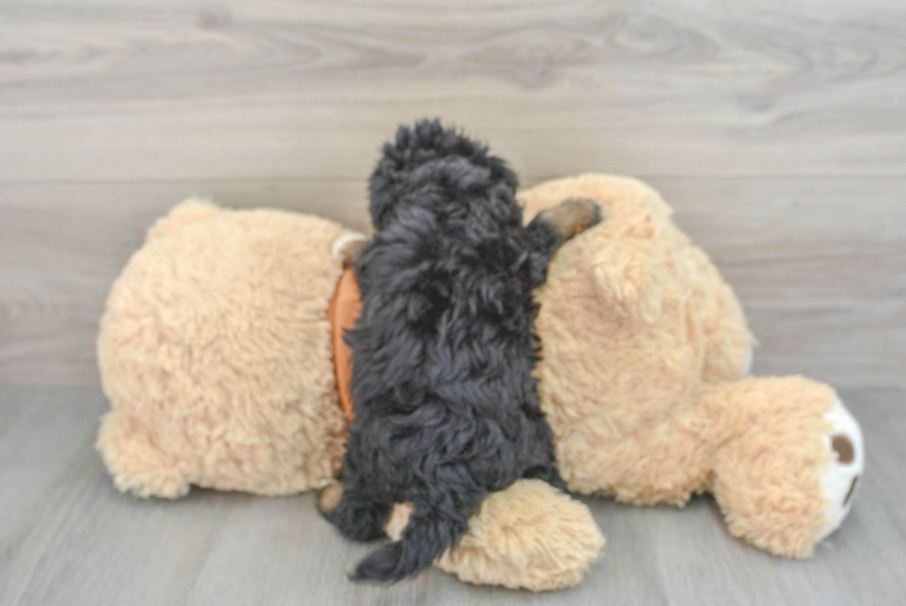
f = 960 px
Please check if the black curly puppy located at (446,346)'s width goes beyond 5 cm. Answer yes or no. Yes
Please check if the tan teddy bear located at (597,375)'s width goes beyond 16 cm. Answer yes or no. Yes
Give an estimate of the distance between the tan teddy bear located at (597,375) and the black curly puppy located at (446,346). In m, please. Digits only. 0.124
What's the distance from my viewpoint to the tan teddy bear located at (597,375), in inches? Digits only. 25.8
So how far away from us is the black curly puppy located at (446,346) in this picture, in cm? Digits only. 58.9
